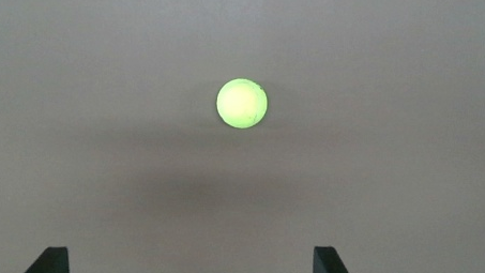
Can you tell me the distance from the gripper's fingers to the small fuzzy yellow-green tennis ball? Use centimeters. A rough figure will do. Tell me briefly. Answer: roughly 37 cm
